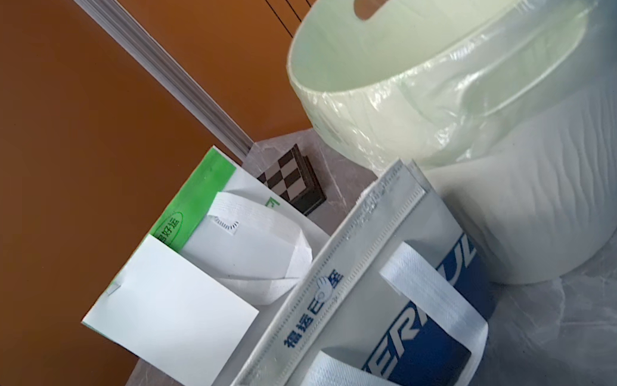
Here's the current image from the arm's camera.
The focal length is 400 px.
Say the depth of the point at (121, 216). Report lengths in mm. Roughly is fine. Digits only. 871
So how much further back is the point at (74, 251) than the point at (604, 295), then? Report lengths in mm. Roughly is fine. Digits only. 445
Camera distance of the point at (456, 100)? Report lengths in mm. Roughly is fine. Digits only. 241
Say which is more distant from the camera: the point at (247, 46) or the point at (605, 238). point at (247, 46)
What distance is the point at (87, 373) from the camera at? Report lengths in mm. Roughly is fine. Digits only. 803
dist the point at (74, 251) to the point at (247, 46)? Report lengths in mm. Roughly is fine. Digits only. 489
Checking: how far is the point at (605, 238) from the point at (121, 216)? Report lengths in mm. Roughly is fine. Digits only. 842
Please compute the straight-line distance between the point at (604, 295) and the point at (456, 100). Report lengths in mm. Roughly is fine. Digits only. 274
